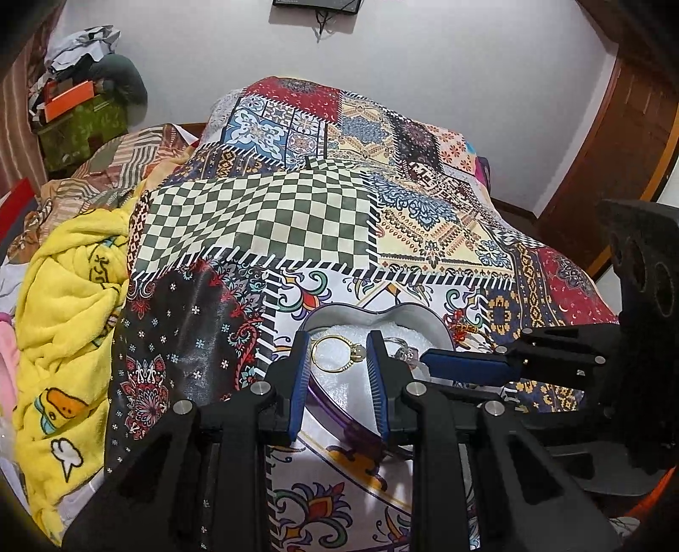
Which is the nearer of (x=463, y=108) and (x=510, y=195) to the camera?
(x=463, y=108)

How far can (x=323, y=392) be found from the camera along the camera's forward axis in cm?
12.5

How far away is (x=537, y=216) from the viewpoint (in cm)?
175.6

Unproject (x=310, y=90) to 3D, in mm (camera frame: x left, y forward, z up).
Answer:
(76, 545, 468)

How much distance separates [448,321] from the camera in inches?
8.32

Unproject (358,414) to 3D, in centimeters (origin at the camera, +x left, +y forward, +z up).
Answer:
(-0.9, 12.1, -7.3)

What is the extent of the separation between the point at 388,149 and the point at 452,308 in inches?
17.88

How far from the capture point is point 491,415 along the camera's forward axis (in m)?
0.06

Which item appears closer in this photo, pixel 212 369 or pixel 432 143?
pixel 212 369

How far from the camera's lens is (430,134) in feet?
2.10

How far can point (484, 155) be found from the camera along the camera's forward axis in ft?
4.67

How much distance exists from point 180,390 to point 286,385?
0.11m

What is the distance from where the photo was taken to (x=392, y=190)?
28.4 centimetres

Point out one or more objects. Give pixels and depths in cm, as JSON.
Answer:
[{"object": "quilt", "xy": [186, 336], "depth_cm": 15.5}, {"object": "white wall", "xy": [445, 85], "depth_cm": 107.6}]

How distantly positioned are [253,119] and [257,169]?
0.13 meters

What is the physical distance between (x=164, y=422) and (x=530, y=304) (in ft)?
1.11

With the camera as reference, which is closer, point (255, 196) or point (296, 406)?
point (296, 406)

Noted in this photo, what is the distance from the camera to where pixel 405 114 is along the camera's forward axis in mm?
1233
